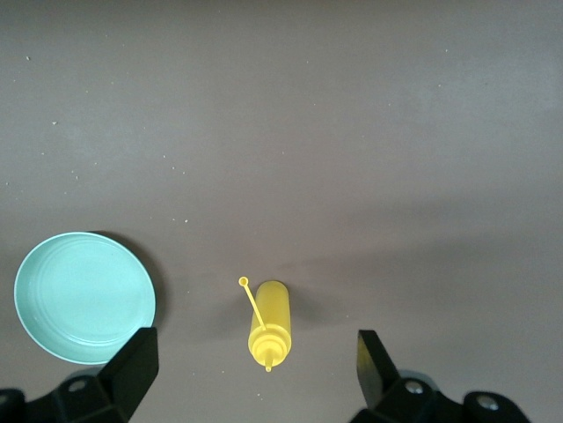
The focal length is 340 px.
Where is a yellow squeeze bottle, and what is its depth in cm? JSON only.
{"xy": [270, 328], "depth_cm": 37.1}
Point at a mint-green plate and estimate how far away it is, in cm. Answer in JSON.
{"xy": [84, 293], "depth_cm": 49.9}
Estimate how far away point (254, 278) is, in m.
0.503
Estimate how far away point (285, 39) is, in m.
0.452
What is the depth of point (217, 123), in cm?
46.8
